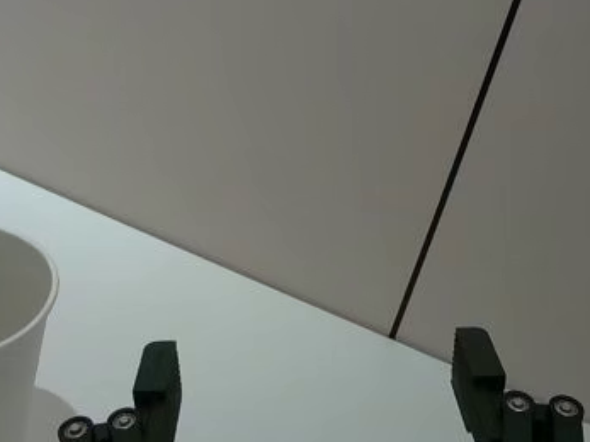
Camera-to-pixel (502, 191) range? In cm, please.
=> ~46.8 centimeters
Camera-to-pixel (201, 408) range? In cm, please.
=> ~45.7 centimeters
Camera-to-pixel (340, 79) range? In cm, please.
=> ~47.2 centimeters
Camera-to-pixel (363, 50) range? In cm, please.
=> ~45.7 centimeters
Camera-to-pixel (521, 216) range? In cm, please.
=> ~47.1 centimeters
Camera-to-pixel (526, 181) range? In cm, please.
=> ~45.9 centimeters
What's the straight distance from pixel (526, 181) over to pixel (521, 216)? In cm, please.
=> ~2.7 centimeters
